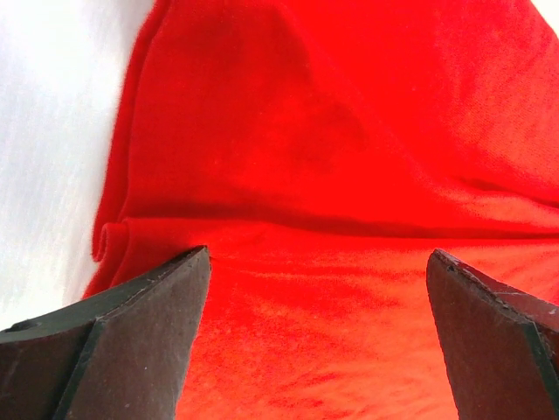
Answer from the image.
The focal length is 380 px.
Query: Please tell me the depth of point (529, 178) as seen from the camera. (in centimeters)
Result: Point (529, 178) sits about 23.9cm away.
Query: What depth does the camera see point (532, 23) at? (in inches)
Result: Roughly 7.3in from the viewpoint.
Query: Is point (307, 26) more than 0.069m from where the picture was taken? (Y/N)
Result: Y
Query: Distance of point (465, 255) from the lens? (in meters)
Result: Approximately 0.237m.
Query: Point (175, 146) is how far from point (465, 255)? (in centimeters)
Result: Looks like 19.6cm.
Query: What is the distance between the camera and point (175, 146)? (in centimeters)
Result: Estimated at 13.2cm.
